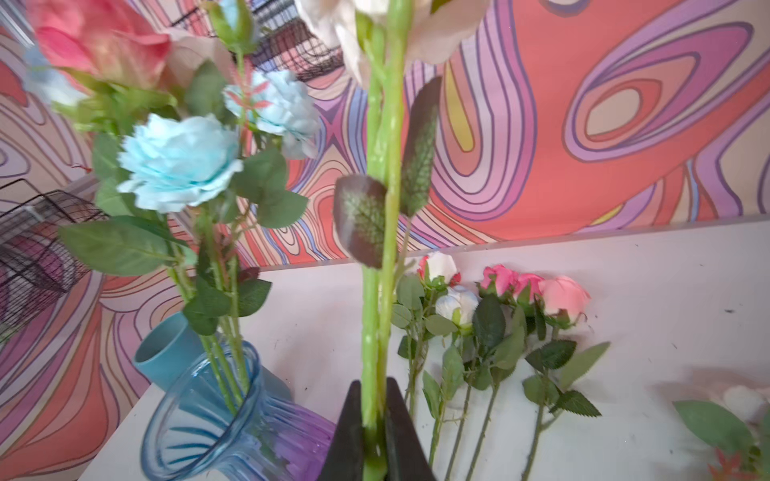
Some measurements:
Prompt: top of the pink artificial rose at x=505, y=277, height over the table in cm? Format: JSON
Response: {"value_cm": 4.3}

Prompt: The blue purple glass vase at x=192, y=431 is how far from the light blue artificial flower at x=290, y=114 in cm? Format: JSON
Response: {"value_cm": 26.1}

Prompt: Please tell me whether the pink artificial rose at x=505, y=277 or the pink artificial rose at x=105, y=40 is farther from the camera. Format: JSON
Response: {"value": "pink artificial rose at x=505, y=277"}

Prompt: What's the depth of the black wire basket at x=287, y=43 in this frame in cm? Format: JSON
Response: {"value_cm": 44.2}

